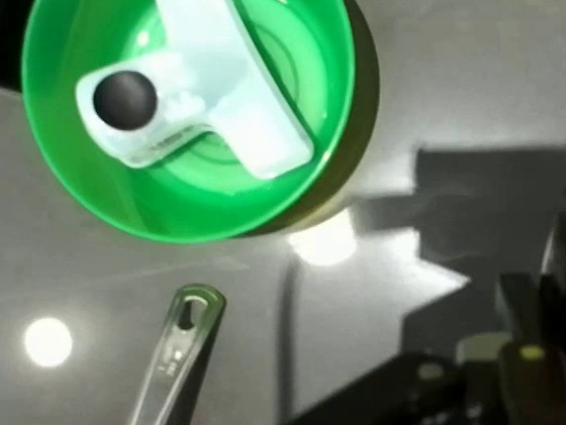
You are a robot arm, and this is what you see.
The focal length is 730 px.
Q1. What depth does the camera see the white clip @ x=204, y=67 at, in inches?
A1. About 11.0 in.

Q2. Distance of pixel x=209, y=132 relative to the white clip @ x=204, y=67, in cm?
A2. About 3.5 cm.

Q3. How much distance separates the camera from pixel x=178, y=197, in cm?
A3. About 30.5 cm.

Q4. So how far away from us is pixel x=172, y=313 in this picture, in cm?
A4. About 31.3 cm.

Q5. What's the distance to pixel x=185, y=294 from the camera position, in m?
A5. About 0.312 m.

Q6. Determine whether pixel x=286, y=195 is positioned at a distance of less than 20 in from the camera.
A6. Yes.

